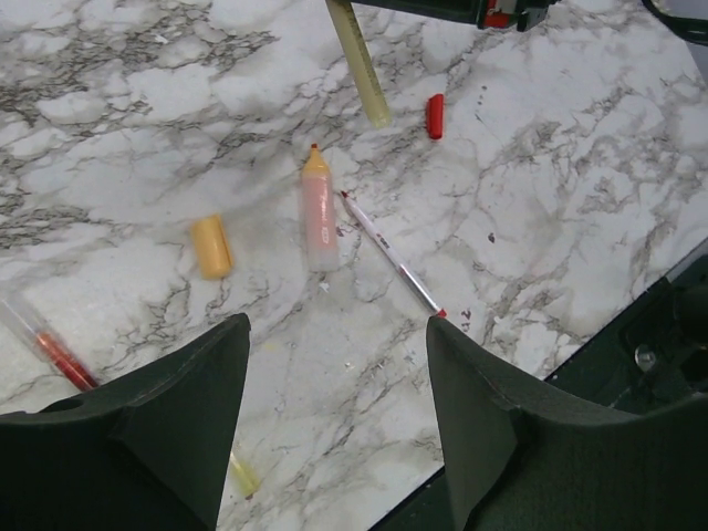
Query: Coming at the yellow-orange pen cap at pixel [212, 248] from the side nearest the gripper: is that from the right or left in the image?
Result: right
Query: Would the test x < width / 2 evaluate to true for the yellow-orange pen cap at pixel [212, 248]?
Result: yes
